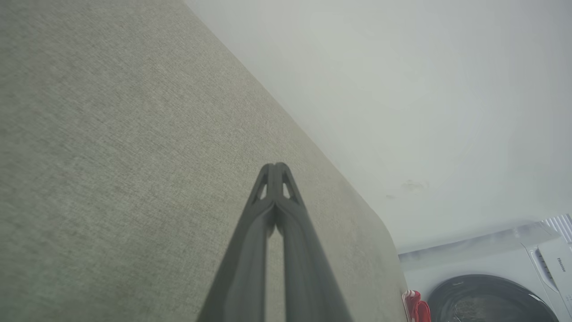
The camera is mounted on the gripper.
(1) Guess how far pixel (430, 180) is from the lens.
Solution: I'd say 0.811m.
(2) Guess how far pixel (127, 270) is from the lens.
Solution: I'd say 0.133m.
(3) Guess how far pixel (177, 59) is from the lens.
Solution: I'd say 0.250m.
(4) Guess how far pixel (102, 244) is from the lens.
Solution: I'd say 0.128m.
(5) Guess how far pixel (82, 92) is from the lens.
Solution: I'd say 0.153m.
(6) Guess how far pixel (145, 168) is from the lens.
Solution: I'd say 0.165m.
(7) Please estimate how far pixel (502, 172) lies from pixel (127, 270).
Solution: That's roughly 1.090m.
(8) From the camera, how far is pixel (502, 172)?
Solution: It's 0.765m away.
